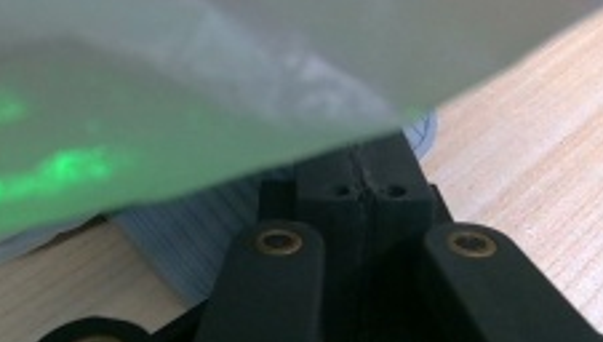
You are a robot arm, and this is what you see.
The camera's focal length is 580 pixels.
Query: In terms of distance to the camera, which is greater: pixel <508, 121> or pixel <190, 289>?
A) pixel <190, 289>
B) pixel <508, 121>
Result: B
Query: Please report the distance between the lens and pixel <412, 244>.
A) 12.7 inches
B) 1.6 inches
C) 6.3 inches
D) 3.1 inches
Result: D
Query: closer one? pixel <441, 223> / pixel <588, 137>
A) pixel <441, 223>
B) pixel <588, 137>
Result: A
